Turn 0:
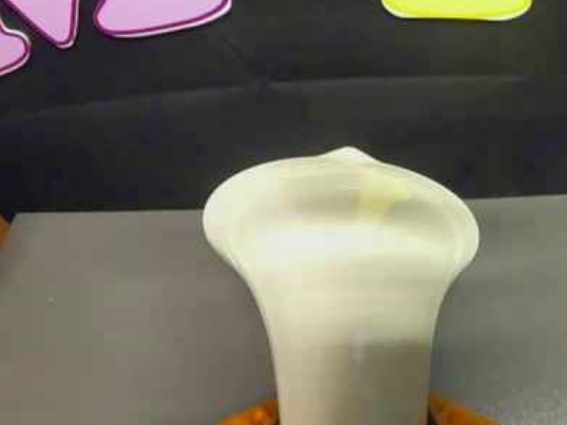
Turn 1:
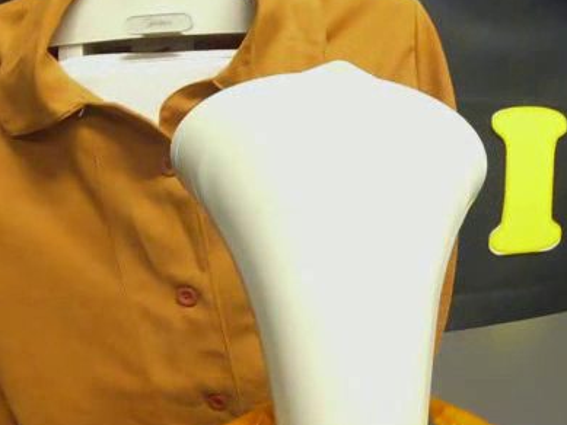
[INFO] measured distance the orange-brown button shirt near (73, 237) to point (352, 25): 0.258 m
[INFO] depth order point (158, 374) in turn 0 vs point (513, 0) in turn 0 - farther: point (513, 0) in turn 0
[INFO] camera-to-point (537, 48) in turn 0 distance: 0.521 m
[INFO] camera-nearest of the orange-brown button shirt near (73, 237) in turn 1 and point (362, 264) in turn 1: point (362, 264) in turn 1
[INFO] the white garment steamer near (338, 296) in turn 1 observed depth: 0.101 m
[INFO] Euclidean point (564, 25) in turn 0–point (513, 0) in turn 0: 0.092 m
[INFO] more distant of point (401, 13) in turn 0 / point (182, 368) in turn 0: point (401, 13) in turn 0
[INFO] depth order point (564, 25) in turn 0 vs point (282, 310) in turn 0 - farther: point (564, 25) in turn 0
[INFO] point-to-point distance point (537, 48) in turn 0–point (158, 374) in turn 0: 0.600 m
